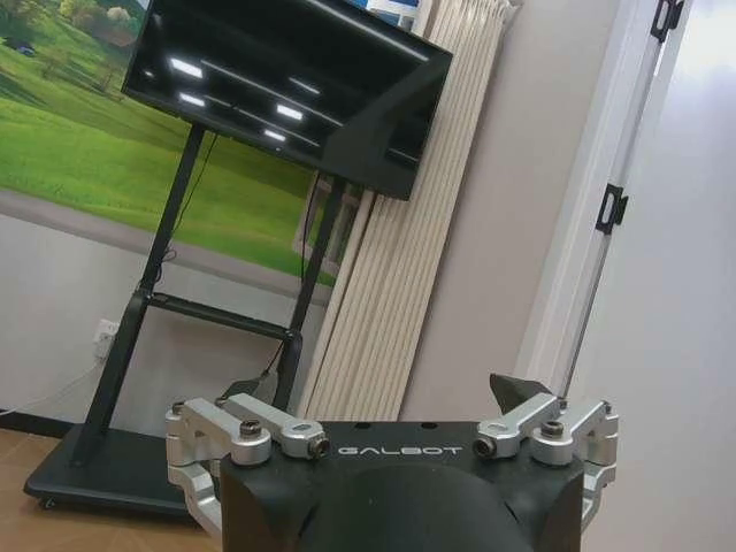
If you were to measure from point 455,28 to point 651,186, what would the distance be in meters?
0.98

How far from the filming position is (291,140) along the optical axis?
58.48 inches

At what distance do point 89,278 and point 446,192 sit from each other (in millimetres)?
1335

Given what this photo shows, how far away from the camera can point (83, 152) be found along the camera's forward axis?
5.101ft

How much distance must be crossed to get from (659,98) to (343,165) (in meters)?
0.93

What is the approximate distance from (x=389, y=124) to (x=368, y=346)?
80.4 cm

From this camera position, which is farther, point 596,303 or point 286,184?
point 286,184

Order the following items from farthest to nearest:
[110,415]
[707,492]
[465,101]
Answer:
[465,101], [110,415], [707,492]

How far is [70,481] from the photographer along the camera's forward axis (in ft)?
4.00

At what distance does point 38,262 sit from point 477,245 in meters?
1.52

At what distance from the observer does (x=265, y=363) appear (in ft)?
5.71

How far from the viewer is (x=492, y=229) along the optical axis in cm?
151.9

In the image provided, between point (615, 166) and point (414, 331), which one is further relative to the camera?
point (414, 331)

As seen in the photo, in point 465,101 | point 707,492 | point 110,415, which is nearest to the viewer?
point 707,492

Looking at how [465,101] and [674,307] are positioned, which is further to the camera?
[465,101]

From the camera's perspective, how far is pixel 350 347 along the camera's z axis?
1.69 metres

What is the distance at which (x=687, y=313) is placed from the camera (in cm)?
116.3

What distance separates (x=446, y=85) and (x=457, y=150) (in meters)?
0.24

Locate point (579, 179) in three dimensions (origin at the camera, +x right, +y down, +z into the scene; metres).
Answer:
(0.563, -0.260, 1.176)

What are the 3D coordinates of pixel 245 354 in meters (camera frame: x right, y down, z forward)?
(-0.450, 0.288, 1.726)

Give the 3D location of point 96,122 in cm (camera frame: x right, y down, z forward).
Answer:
(-92.9, -54.6, 155.8)

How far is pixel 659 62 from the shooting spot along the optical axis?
1240mm

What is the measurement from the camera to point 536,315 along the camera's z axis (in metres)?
1.16
